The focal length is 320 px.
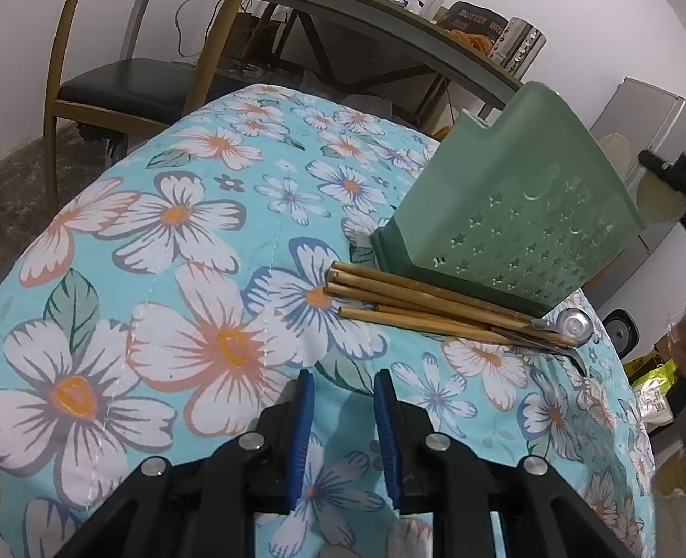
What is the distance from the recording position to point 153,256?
0.390ft

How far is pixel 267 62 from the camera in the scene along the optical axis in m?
1.394

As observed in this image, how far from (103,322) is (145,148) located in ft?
0.462

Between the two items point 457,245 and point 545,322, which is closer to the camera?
point 457,245

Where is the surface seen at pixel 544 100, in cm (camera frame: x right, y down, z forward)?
(9.1, -8.3, 10.9)

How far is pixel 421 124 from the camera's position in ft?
4.800

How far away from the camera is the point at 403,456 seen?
74 millimetres

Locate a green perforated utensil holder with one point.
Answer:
(513, 213)

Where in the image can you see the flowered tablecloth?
[157, 277]

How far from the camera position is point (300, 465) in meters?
0.076

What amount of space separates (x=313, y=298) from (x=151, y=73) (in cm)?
73.2

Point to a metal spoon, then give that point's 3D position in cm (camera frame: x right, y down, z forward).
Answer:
[571,327], at (23.8, 4.5, 27.1)

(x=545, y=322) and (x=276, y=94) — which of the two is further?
(x=276, y=94)

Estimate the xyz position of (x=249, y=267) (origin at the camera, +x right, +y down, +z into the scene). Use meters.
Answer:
(-0.043, -0.006, 0.146)

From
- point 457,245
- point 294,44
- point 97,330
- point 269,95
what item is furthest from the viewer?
point 294,44

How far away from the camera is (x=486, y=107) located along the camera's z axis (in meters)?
1.058

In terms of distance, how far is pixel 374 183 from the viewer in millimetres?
285

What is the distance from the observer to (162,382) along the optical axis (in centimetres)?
9.0

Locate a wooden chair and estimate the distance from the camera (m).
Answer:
(130, 73), 0.489 m

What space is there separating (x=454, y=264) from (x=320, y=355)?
0.101 meters

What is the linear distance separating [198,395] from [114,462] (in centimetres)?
3.7
